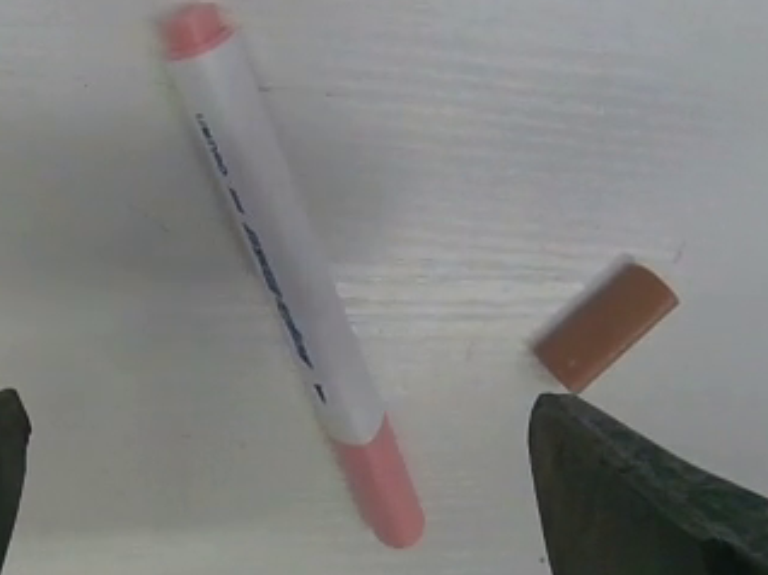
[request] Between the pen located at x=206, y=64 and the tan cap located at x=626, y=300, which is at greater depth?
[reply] the tan cap
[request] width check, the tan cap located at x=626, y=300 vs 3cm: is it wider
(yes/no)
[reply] no
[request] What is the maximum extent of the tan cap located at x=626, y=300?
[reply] 3cm
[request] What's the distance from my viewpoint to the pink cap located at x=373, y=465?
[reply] 20cm
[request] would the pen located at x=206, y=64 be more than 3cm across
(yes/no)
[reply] no
